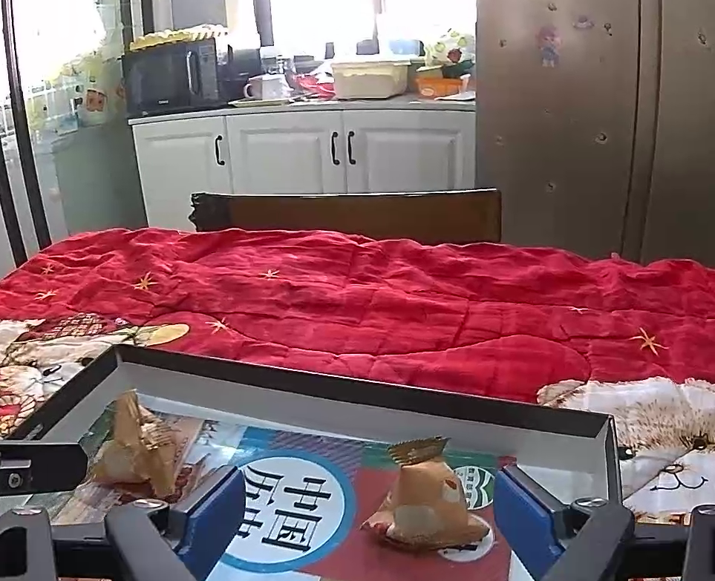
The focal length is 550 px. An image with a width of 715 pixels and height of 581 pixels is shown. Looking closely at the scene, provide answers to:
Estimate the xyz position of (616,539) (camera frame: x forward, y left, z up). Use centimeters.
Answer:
(7.3, -4.1, -3.8)

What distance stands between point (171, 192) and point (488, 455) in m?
2.039

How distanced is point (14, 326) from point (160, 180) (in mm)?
1742

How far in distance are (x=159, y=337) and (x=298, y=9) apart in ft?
6.823

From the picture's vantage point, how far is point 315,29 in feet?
6.975

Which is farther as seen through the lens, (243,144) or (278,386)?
(243,144)

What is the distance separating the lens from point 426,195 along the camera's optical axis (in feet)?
2.458

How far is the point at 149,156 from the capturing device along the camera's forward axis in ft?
6.746

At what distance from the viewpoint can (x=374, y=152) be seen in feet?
5.804

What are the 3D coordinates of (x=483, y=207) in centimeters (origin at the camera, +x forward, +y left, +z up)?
(71.4, -16.5, 11.1)

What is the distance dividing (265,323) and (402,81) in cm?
158.1

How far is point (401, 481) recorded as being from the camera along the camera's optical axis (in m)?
0.224

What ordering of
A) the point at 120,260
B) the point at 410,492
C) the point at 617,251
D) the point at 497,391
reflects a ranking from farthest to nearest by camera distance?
the point at 617,251
the point at 120,260
the point at 497,391
the point at 410,492

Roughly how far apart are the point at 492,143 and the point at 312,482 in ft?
3.856

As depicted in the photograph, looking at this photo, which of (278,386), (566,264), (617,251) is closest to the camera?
(278,386)

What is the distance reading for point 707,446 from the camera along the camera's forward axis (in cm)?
28.1

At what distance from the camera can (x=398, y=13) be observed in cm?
197.5

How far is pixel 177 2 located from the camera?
2.137 m

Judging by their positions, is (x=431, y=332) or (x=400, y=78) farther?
(x=400, y=78)

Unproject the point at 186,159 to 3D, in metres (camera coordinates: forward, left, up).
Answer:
(1.999, 0.645, 0.503)

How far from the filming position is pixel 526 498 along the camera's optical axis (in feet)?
0.347

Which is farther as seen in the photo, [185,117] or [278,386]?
[185,117]

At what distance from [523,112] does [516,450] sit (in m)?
1.136
